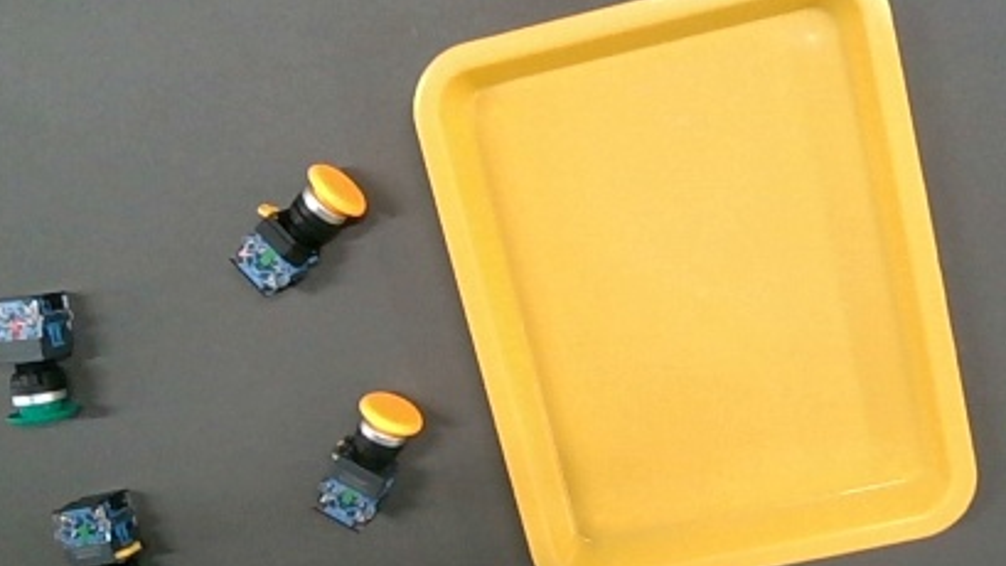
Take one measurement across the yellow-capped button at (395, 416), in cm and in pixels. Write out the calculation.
Actual span ≈ 4.0 cm
Edge pixels: (361, 399), (421, 429)
Apparent span = √((421 − 361)² + (429 − 399)²) = 67 px
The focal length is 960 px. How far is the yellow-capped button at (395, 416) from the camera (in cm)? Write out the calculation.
Distance = focal length × actual span ÷ apparent span = 960 × 4.0 ÷ 67 = 57.3 cm
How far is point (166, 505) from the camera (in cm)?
61.4
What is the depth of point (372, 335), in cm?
58.6
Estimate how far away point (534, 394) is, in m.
0.576
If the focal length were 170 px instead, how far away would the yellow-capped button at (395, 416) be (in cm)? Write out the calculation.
Distance = focal length × actual span ÷ apparent span = 170 × 4.0 ÷ 67 = 10.1 cm
